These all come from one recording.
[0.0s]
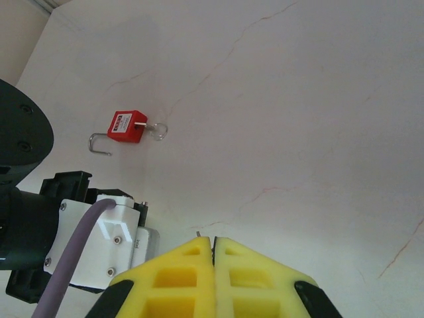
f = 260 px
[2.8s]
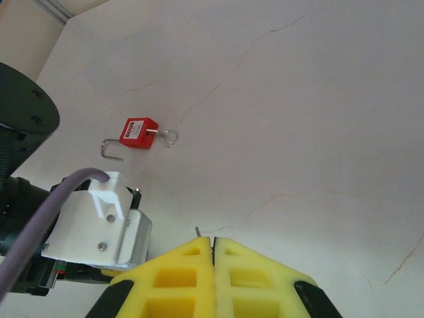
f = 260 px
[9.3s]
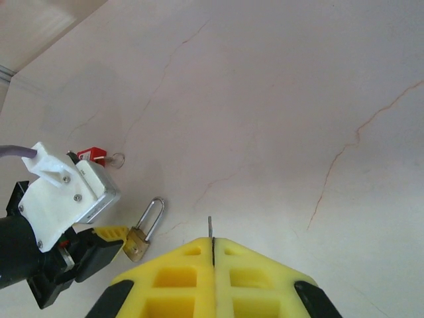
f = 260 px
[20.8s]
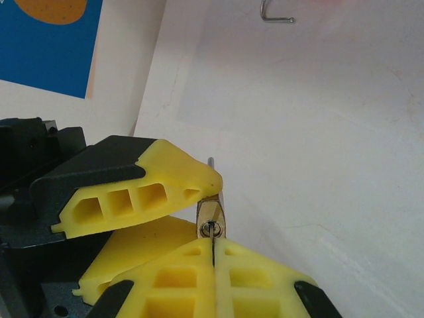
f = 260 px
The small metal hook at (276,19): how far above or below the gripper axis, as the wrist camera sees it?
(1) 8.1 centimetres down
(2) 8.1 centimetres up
2
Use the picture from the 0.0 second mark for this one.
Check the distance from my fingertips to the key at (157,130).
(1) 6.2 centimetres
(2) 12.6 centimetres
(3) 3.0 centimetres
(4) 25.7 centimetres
4
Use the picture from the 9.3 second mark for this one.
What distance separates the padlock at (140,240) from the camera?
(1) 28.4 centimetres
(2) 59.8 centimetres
1
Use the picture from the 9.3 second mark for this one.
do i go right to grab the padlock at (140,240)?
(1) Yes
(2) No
2
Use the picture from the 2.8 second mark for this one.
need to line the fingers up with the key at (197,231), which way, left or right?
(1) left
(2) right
1
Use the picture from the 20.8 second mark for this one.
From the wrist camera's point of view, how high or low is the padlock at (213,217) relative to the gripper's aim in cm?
0.2 centimetres up
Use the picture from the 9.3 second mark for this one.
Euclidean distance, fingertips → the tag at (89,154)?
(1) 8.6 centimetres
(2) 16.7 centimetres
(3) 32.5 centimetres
3
